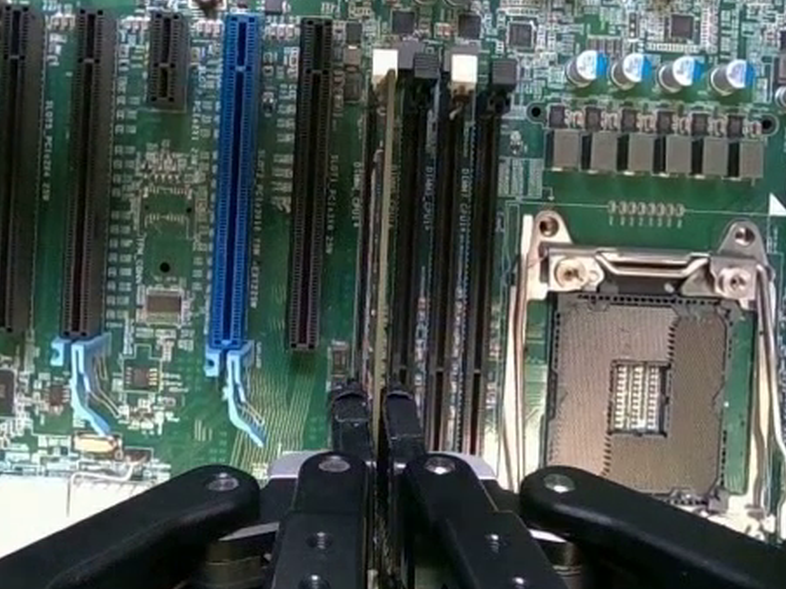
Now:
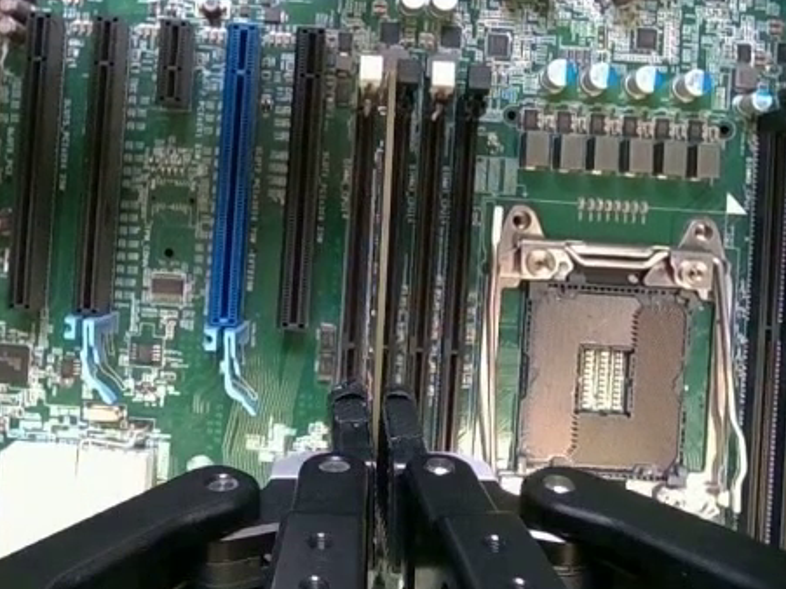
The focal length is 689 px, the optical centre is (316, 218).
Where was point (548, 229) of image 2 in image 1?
[576, 235]
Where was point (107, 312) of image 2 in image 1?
[98, 334]
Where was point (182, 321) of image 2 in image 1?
[180, 341]
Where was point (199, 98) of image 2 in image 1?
[195, 97]
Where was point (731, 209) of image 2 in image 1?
[774, 211]
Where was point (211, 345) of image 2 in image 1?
[213, 370]
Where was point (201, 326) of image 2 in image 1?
[201, 347]
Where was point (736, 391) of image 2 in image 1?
[780, 407]
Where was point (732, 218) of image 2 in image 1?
[776, 221]
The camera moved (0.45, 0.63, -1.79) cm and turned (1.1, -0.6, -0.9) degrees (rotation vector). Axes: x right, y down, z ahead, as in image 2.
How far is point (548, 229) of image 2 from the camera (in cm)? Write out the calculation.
In image 1: (576, 235)
Lens distortion: small
Without the rotation = (576, 235) rotated by (-1.1, 0.6, 0.9) degrees = (584, 252)
Parallax in x = 584 - 548 = 36 px
Pixels from centre = 584 - 316 = 268 px
Depth = (focal length · move right - pixels from centre · move ahead) / parallax = (689 · 0.45 - 268 · (-1.79)) / 36 = (310.05 - (-479.72)) / 36 = 789.77 / 36 = 21.9 cm
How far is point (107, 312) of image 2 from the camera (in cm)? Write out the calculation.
In image 1: (98, 334)
Lens distortion: small
Without the rotation = (98, 334) rotated by (-1.1, 0.6, 0.9) degrees = (103, 344)
Parallax in y = 344 - 312 = 32 px
Pixels from centre = 344 - 218 = 126 px
Depth = (focal length · move down - pixels from centre · move ahead) / parallax = (689 · 0.63 - 126 · (-1.79)) / 32 = (434.07 - (-225.54)) / 32 = 659.61 / 32 = 20.6 cm
